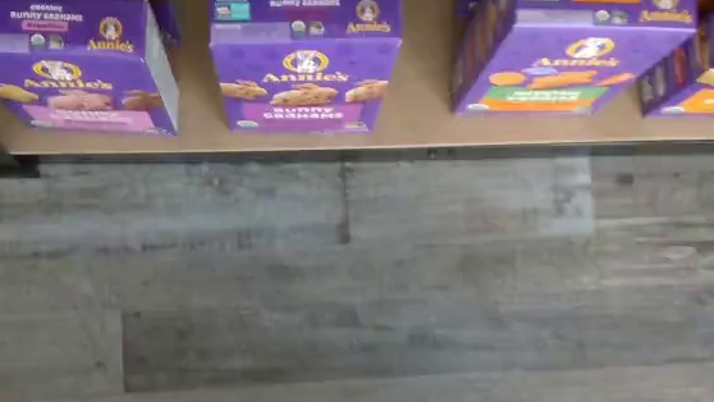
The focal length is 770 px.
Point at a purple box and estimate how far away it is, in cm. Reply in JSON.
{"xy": [302, 56], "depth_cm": 57.5}
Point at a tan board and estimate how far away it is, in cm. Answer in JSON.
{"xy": [416, 119], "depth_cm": 76.1}
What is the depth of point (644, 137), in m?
0.779
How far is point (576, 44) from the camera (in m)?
0.597
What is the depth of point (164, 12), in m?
0.679
